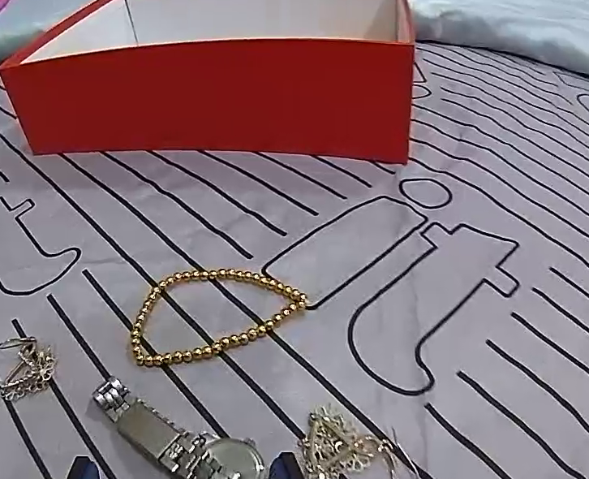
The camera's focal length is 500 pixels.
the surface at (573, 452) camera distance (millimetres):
138
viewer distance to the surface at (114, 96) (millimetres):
252
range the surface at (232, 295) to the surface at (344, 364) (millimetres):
52
